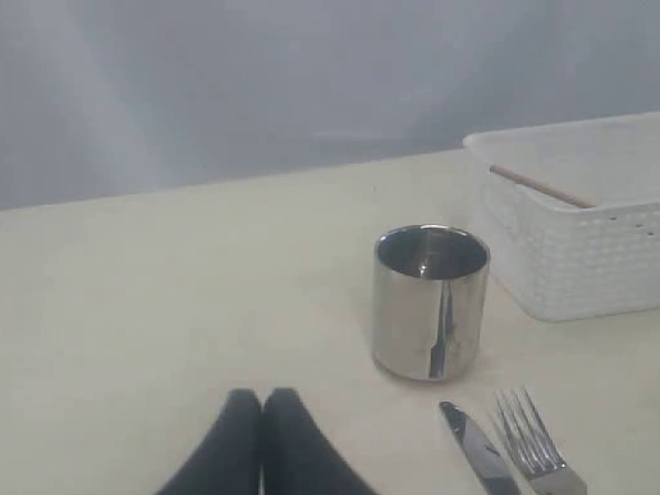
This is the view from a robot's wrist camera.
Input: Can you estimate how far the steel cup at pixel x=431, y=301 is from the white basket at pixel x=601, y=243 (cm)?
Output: 12.5 cm
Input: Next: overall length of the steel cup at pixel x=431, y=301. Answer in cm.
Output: 10.2 cm
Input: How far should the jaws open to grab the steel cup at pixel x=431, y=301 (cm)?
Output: 6.4 cm
